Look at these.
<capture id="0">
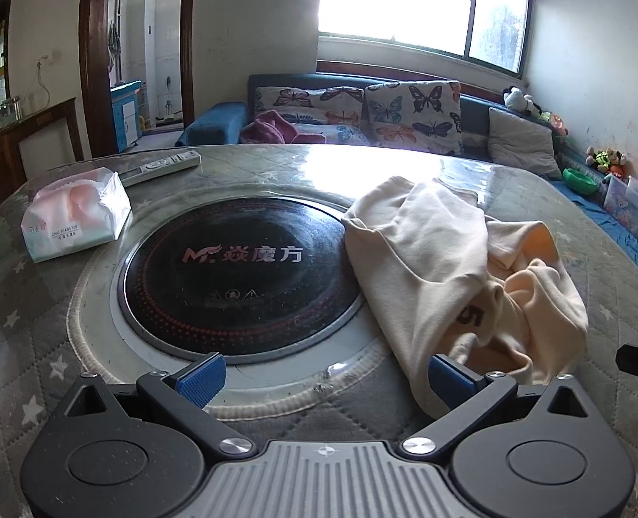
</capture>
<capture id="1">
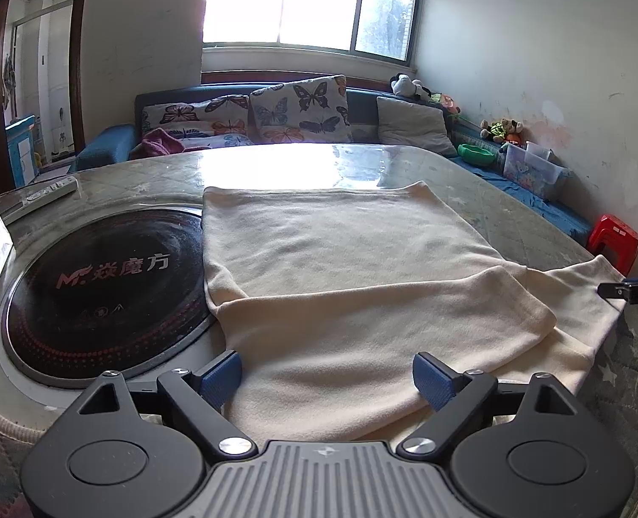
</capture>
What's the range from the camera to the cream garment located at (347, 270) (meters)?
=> 0.242
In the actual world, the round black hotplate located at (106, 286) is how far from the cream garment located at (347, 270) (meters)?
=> 0.196
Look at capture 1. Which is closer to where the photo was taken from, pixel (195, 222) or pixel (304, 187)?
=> pixel (195, 222)
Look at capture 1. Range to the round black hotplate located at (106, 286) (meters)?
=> 0.211
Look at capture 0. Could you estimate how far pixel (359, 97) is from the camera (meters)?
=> 1.610
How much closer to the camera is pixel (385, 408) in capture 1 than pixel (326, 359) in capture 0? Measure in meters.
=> 0.057
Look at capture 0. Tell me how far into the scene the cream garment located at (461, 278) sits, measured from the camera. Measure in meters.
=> 0.184
